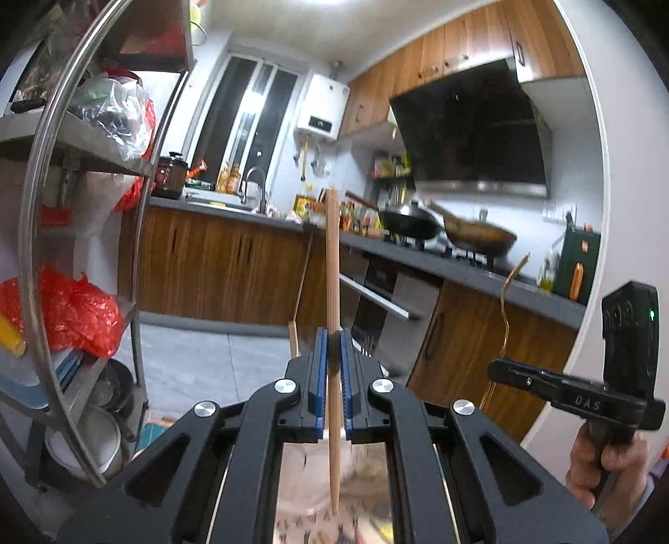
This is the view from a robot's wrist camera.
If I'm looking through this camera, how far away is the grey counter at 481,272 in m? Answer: 0.55
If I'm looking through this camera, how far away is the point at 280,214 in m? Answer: 1.82
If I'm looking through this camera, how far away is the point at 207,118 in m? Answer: 1.70
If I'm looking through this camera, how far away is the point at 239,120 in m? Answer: 1.83
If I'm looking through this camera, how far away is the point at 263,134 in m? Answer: 1.95
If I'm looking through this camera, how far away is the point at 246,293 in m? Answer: 1.55
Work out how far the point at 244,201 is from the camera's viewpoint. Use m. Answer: 1.74
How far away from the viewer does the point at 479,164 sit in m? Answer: 1.03
